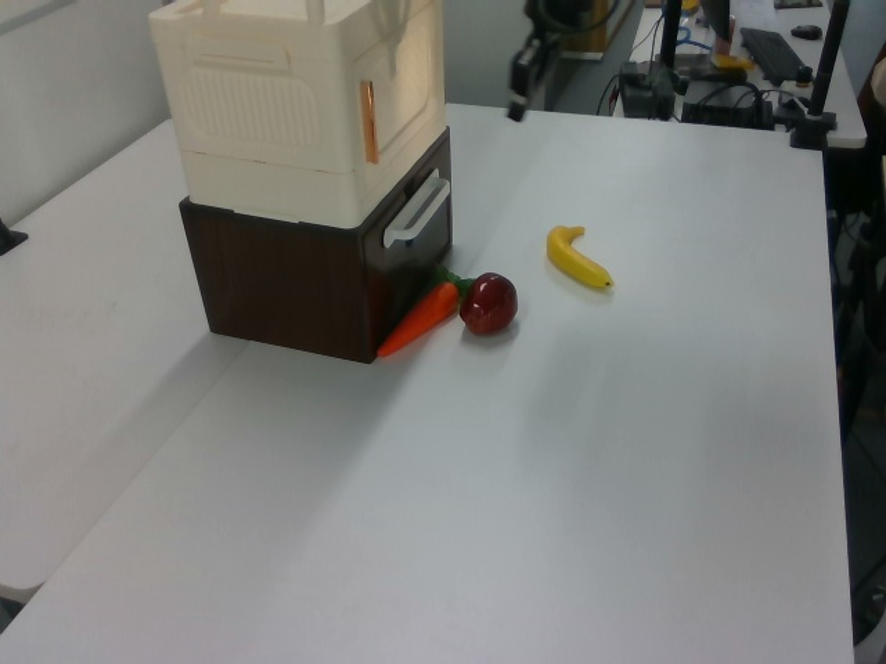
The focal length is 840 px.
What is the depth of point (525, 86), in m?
1.024
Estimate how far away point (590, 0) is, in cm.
97.4
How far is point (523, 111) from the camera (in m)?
1.075
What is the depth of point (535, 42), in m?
0.996
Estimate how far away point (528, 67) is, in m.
0.990
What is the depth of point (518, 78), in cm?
101.7
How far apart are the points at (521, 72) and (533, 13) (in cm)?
6.8
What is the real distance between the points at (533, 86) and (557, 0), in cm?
11.2
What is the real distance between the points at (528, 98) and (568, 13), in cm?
12.4
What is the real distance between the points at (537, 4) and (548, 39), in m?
0.042
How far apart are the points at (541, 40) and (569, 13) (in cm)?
4.3
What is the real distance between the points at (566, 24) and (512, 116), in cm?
14.3
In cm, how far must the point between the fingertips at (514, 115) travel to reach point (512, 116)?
0.7
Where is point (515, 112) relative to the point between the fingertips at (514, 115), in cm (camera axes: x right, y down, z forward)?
0.0, 0.1, -1.8
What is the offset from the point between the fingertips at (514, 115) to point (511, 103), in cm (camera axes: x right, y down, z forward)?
-0.5, -1.0, -2.2
